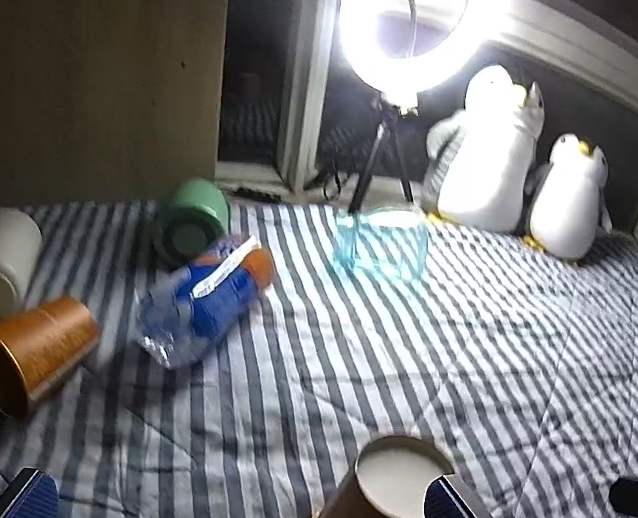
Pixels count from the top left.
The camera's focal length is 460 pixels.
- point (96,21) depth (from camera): 49.2 centimetres
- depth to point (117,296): 40.2 centimetres
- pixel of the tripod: (386,133)
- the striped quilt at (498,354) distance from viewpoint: 43.4 centimetres
